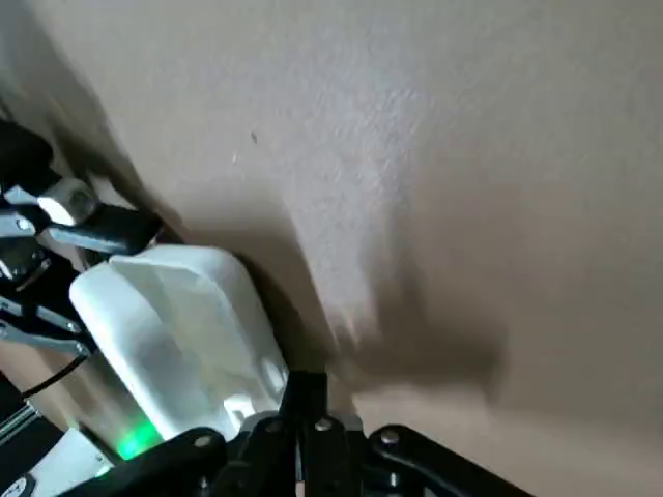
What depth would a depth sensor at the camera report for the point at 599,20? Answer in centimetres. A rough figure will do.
The camera is separated from the point at 599,20 by 6cm.

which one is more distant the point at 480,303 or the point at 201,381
Of the point at 480,303 and the point at 201,381, the more distant from the viewpoint is the point at 201,381.

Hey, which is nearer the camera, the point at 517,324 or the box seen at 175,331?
Of the box seen at 175,331 and the point at 517,324, the one nearer the lens is the point at 517,324.

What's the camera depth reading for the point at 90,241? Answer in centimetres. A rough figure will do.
The distance from the camera to the point at 90,241 is 16cm.

